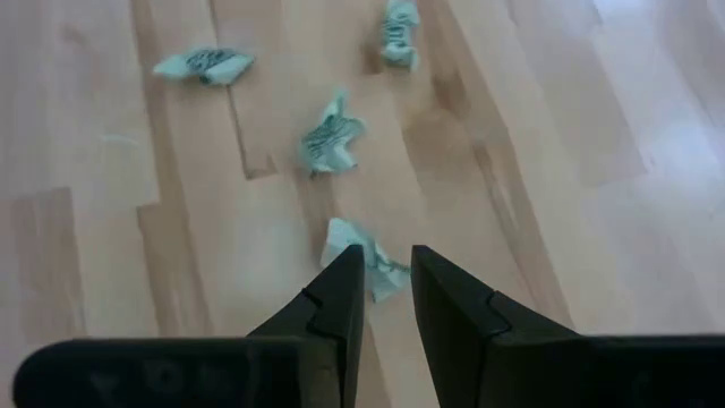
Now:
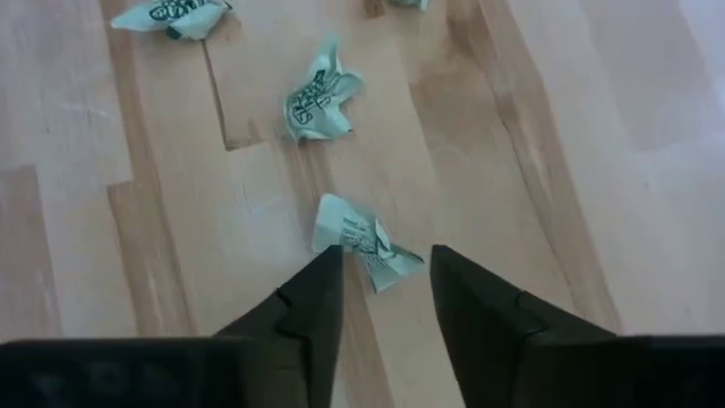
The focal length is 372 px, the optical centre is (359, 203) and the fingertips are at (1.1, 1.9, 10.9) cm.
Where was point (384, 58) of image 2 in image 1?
[381, 108]
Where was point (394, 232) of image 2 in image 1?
[390, 251]
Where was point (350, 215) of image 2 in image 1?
[354, 236]
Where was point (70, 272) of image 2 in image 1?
[98, 284]
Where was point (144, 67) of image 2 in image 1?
[175, 106]
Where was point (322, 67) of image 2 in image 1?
[331, 113]
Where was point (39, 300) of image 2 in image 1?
[67, 308]
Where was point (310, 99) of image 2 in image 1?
[322, 138]
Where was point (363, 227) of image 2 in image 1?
[364, 246]
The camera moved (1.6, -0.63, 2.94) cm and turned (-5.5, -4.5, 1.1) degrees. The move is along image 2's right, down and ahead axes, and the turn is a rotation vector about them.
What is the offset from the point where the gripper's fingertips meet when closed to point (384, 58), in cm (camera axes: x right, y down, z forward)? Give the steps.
Match in image 1: (381, 108)
Lens distortion: small
Without the rotation = (381, 108) rotated by (5.5, 4.5, -1.1) degrees = (409, 67)
Parallax in x = 409 − 384 = 25 px
Pixels from centre = 409 − 359 = 50 px
Depth = (focal length × move right − pixels from centre × move ahead) ÷ parallax = (372 × 1.6 − 50 × 2.94) ÷ 25 = (595.2 − 147) ÷ 25 = 448.2 ÷ 25 = 17.9 cm
Right of the camera = (x − centre x) × depth ÷ focal length = (384 − 359) × 17.9 ÷ 372 = 1.2 cm
Down from the camera = (y − centre y) × depth ÷ focal length = (58 − 203) × 17.9 ÷ 372 = -7.0 cm
From the fingertips = (right, down, depth) − fingertips = (1.2, -7.0, 17.9) − (1.1, 1.9, 10.9) = (0.1, -8.9, 7.0) cm
Between the fingers? no
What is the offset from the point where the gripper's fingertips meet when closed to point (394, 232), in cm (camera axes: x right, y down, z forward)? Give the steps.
Match in image 1: (390, 251)
Lens distortion: small
Without the rotation = (390, 251) rotated by (5.5, 4.5, -1.1) degrees = (420, 214)
Parallax in x = 420 − 394 = 26 px
Pixels from centre = 420 − 359 = 61 px
Depth = (focal length × move right − pixels from centre × move ahead) ÷ parallax = (372 × 1.6 − 61 × 2.94) ÷ 26 = (595.2 − 179.34) ÷ 26 = 415.86 ÷ 26 = 16.0 cm
Right of the camera = (x − centre x) × depth ÷ focal length = (394 − 359) × 16.0 ÷ 372 = 1.5 cm
Down from the camera = (y − centre y) × depth ÷ focal length = (232 − 203) × 16.0 ÷ 372 = 1.2 cm
From the fingertips = (right, down, depth) − fingertips = (1.5, 1.2, 16.0) − (1.1, 1.9, 10.9) = (0.4, -0.7, 5.1) cm
Between the fingers? no
